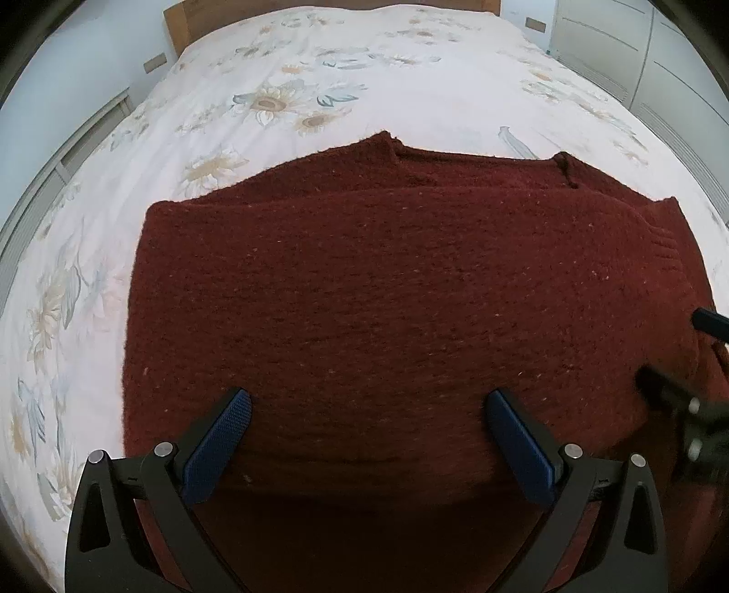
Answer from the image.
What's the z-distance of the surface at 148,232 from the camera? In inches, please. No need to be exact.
6 in
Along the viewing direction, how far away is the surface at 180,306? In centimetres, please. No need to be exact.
13 cm
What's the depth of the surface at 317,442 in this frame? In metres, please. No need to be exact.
0.10 m
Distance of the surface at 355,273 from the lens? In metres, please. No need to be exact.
0.14 m
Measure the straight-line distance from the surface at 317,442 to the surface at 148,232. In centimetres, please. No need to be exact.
18 cm
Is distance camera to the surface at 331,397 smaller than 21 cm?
yes
